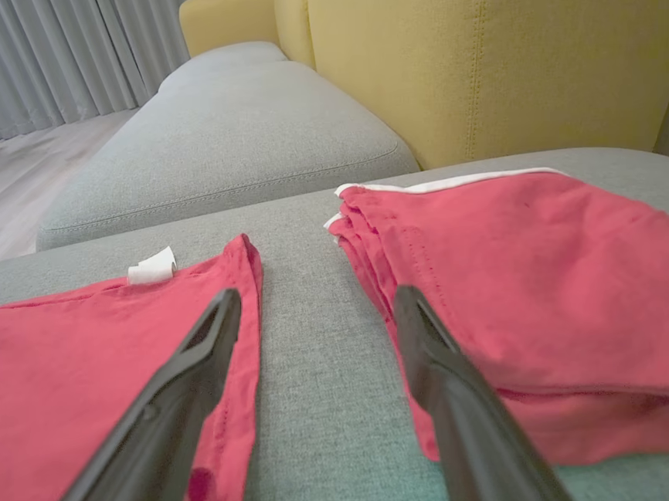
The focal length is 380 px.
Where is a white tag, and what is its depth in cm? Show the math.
Location: (151, 267)
Edges: (130, 283), (175, 258)
Size in pixels = √((175 − 130)² + (283 − 258)²) = 51 px
Real size ≈ 3.0 cm
Depth = focal length × real size ÷ size in pixels = 380 × 3.0 ÷ 51 = 22.4 cm
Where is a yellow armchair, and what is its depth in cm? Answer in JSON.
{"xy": [474, 52], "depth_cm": 42.6}
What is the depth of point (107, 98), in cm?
318.2
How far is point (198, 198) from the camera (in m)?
0.498
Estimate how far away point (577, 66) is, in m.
0.414
